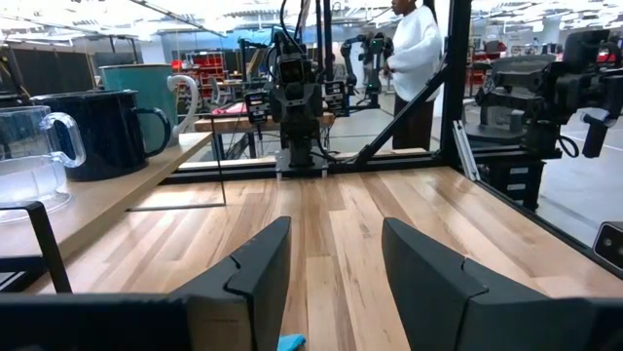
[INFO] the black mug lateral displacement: 9.2 inches left
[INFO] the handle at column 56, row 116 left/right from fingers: 8.7 inches left
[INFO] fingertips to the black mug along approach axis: 9.5 inches
